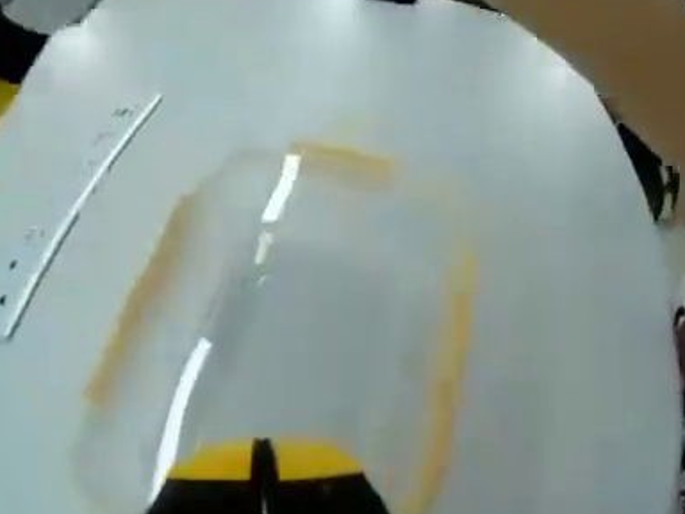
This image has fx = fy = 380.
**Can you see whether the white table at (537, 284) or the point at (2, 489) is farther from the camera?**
the white table at (537, 284)

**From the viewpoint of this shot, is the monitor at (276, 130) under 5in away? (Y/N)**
I'd need a view that shows the monitor, and this one doesn't.

